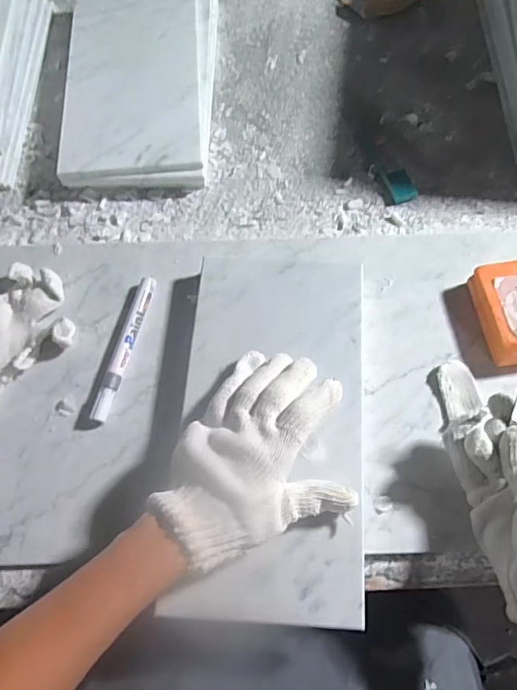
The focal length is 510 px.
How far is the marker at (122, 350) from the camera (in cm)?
47.2
